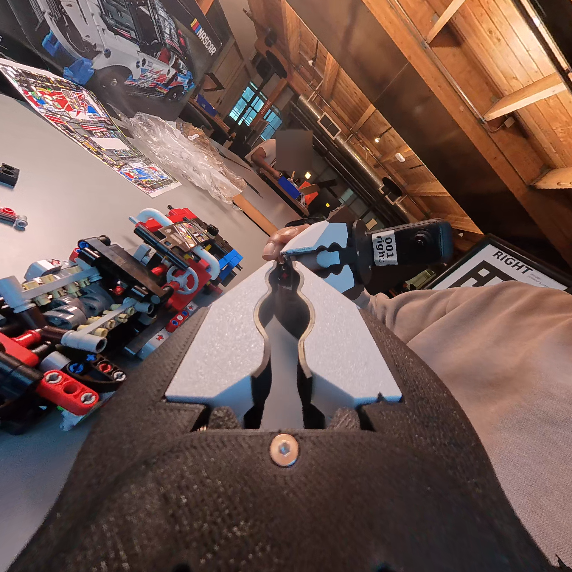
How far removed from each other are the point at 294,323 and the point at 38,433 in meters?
0.279

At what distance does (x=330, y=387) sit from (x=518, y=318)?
342mm

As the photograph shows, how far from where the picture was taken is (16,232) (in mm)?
167

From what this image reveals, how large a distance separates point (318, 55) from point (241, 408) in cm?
692.0

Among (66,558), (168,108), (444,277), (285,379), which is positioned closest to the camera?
(66,558)

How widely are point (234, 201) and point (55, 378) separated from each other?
638 mm

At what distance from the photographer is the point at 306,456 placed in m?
0.049

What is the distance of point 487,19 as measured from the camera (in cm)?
250.7

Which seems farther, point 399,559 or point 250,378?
point 250,378

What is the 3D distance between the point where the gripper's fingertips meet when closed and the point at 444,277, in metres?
0.766

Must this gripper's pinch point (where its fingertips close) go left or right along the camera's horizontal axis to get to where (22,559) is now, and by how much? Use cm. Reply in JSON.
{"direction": "left", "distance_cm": 4.4}

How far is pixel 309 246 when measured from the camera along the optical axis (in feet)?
0.610

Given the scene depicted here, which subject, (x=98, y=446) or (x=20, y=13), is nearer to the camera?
(x=98, y=446)

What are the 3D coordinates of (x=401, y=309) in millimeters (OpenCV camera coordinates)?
(203, 42, 422)

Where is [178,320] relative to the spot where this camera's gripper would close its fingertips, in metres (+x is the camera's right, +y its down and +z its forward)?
(-0.084, 0.041, 0.035)

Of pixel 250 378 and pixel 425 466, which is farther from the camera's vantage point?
pixel 250 378

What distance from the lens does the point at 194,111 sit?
870 millimetres

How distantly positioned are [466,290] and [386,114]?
457.7 cm

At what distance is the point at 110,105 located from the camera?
0.459 m

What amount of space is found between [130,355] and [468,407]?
308 mm

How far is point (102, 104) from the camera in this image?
0.450m

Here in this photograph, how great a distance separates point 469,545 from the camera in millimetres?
39

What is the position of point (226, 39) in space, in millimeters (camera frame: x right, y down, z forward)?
(-1211, -5028, 4889)

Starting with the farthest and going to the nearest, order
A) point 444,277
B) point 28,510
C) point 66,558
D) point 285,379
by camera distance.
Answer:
point 444,277 → point 285,379 → point 28,510 → point 66,558

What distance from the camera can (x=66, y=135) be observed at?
0.305 metres

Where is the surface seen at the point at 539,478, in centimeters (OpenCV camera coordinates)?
(18.5, 14.0, 17.5)

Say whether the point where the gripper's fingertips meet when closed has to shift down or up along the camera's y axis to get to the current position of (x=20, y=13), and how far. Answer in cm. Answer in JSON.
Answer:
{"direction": "up", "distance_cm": 32.3}
